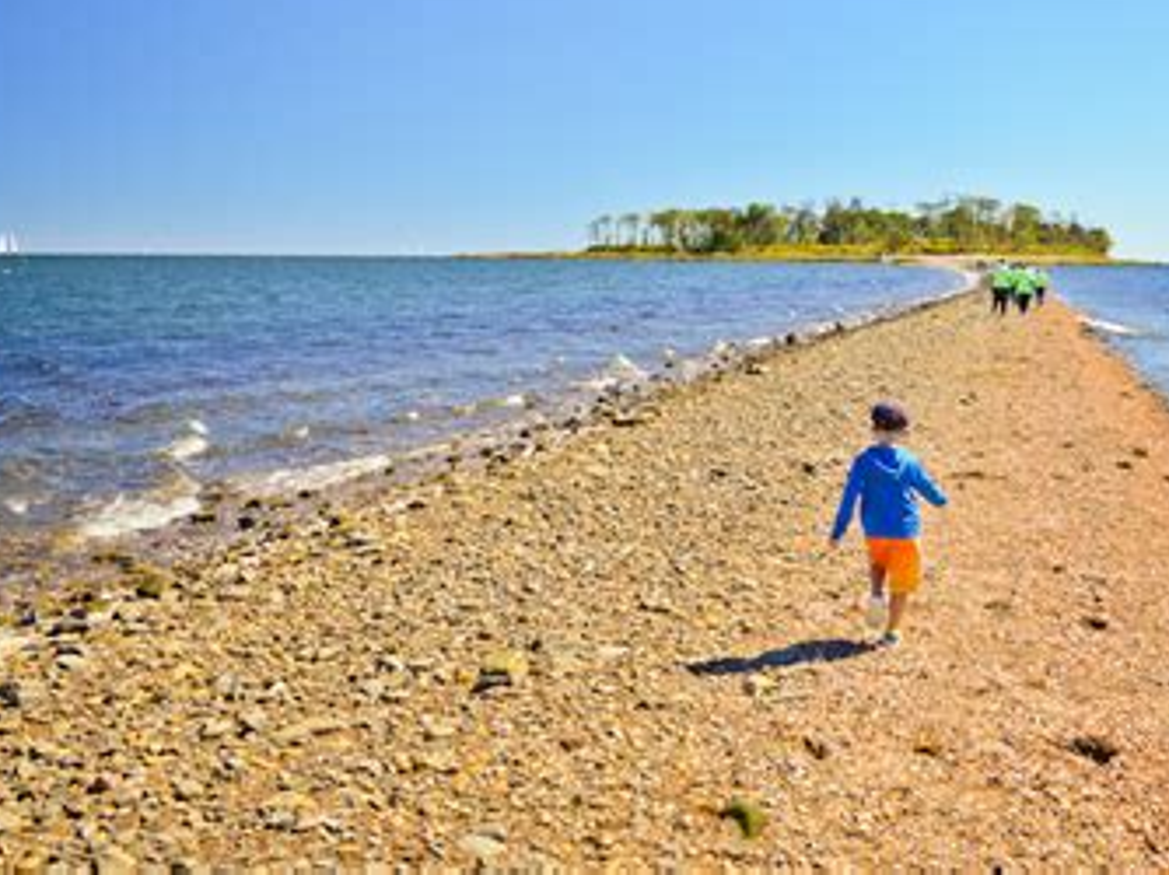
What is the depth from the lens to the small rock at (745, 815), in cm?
555.9
